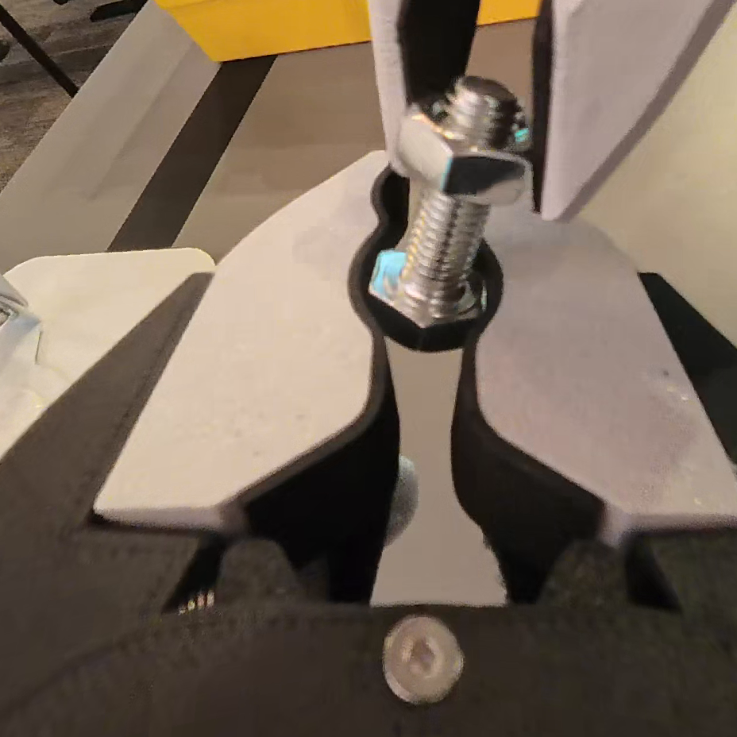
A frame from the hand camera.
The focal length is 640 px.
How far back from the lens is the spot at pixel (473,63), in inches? approximately 12.8 in
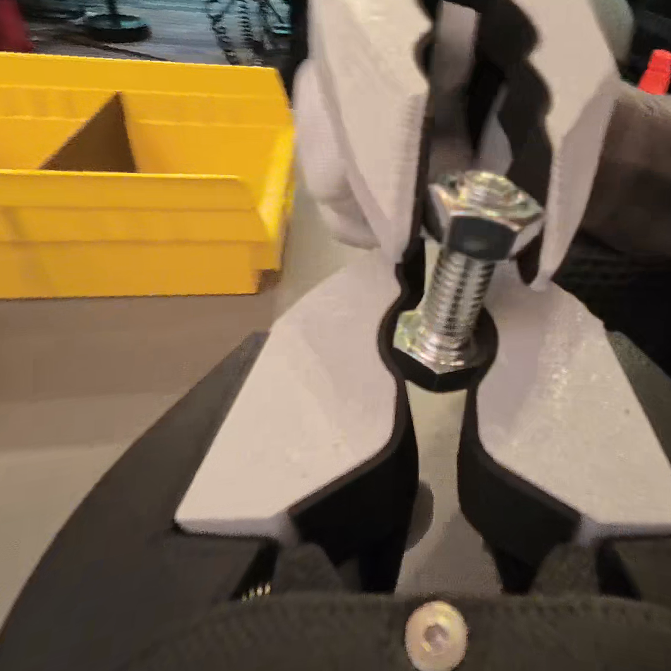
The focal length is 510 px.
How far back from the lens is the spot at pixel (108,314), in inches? approximately 15.2 in
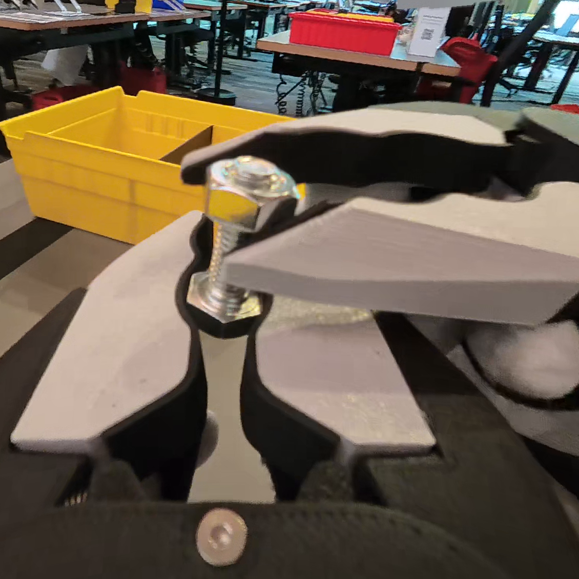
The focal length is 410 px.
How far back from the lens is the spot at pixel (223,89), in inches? approximately 148.8 in
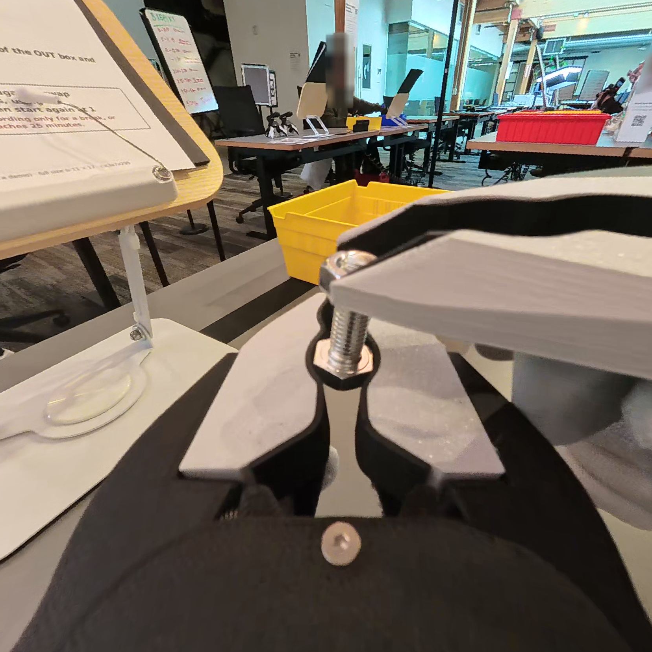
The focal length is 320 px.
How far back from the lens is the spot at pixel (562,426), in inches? approximately 3.0 in
